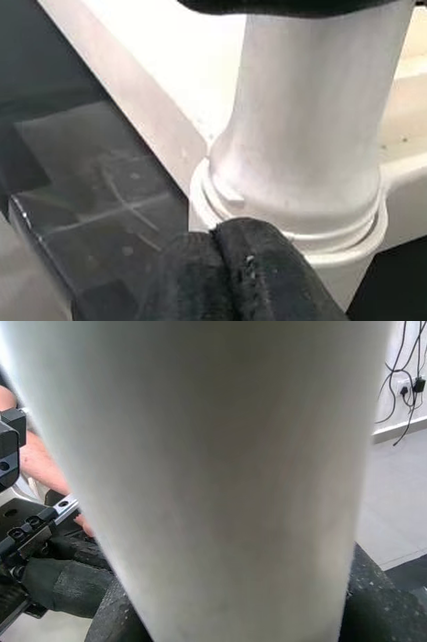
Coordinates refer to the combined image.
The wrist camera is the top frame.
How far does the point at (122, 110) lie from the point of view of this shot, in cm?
The depth is 23.3 cm.
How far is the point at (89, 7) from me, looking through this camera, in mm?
About 255 mm.
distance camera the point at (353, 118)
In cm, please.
Maybe 12.3 cm.
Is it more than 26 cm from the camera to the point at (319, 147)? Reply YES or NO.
NO
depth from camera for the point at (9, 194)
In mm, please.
Close to 190 mm.
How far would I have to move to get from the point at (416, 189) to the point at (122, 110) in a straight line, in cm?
roughly 11.7 cm
